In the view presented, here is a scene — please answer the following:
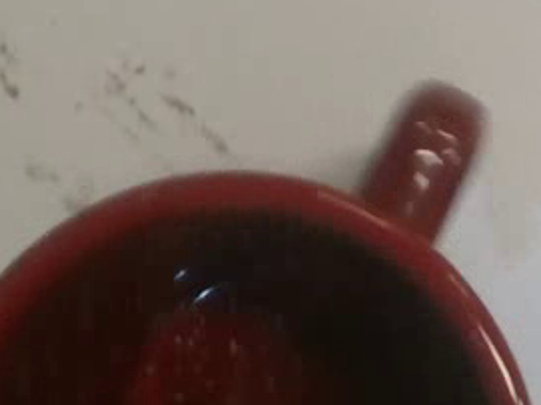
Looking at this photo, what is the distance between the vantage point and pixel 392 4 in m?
0.282

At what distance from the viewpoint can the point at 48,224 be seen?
0.946 ft

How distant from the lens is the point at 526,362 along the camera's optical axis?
0.272 m

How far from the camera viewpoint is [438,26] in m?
0.280

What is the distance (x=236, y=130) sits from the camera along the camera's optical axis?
284mm

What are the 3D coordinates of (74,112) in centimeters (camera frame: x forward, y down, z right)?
(28.9, -2.1, -4.6)

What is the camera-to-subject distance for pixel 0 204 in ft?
0.950

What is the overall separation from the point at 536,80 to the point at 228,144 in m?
0.072

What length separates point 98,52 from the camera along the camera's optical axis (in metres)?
0.289

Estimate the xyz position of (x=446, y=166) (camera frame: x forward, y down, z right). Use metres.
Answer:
(0.240, -0.007, 0.035)

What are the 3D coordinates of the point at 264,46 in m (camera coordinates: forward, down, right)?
(0.285, -0.036, -0.001)

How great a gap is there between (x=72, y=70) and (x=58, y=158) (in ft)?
0.069

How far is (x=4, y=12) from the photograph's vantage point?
293 millimetres

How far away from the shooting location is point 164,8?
28.8 cm
